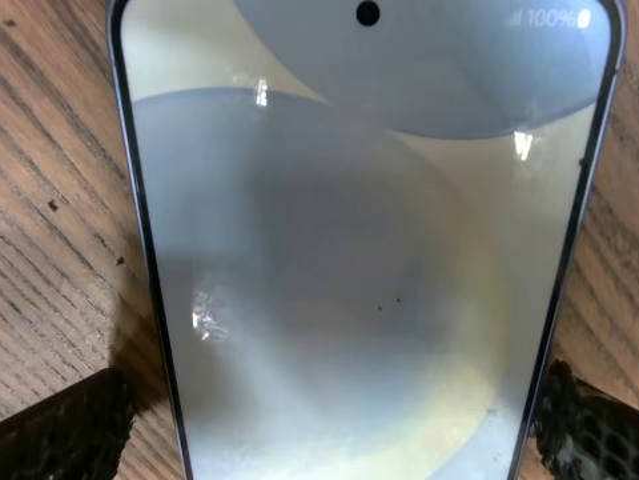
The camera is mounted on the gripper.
Depth estimate for the point at 522,354, please.
roughly 90 mm
Depth estimate for the point at 277,295, please.
roughly 84 mm
Depth estimate for the point at 533,114, please.
roughly 71 mm
Depth estimate for the point at 276,243, please.
roughly 80 mm
Depth estimate for the point at 37,423, please.
roughly 71 mm
Depth estimate for the point at 603,128, please.
roughly 73 mm
What's the camera's distance to the point at 558,387?
roughly 89 mm
